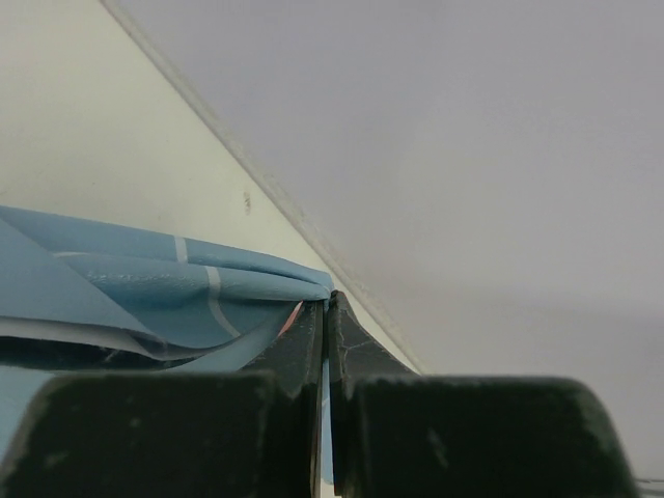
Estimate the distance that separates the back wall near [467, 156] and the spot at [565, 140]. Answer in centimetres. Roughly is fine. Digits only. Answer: 9
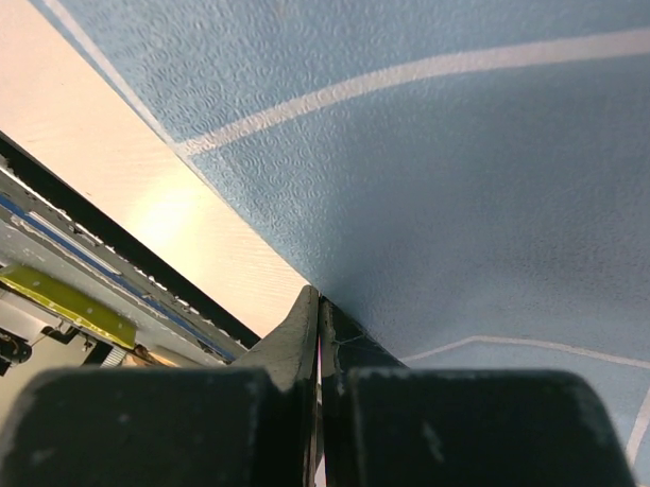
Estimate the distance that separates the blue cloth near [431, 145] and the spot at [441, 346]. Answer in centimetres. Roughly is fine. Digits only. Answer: 9
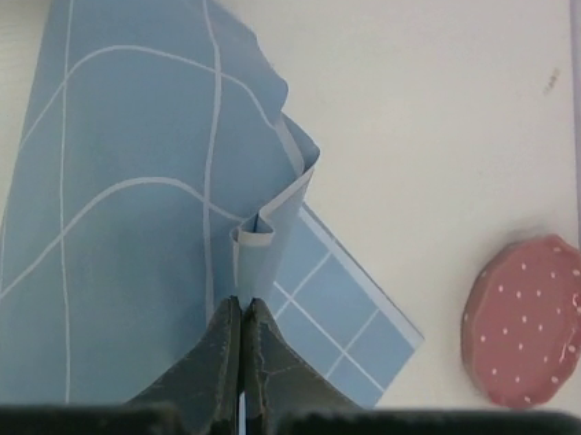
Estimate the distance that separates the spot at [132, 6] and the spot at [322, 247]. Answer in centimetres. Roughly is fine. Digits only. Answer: 24
